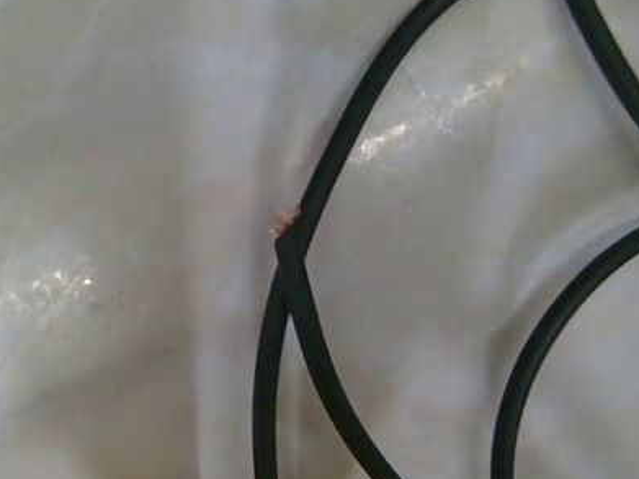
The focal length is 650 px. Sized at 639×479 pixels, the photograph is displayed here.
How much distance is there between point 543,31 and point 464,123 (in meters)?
0.02

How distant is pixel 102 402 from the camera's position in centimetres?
8.5

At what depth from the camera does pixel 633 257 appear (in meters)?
0.10

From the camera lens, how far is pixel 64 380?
3.29 inches

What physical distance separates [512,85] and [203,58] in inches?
1.68

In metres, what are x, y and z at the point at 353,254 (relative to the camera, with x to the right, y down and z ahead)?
(0.005, 0.002, 0.091)

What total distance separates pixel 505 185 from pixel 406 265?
0.059ft

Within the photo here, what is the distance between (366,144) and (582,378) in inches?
1.91

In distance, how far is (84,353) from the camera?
0.275ft

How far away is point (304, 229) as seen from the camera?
0.288ft

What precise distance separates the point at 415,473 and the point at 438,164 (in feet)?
0.15

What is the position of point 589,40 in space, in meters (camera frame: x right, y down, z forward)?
(0.036, -0.027, 0.095)

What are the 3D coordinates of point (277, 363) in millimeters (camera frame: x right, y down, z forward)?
(-6, 17, 89)

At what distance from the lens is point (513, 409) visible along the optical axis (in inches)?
3.64

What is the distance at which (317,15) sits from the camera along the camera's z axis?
0.09 m

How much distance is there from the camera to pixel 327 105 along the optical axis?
0.09 metres

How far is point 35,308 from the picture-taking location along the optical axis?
8.2cm

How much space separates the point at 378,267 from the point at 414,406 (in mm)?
22
